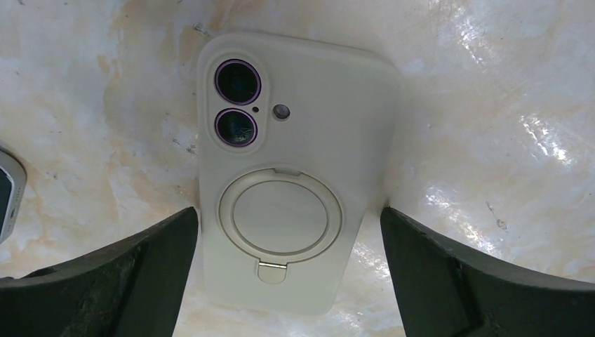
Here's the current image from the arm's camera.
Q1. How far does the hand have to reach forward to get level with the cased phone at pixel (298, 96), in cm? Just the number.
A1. 1.4

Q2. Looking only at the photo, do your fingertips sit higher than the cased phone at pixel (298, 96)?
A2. no

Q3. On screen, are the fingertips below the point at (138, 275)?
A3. no

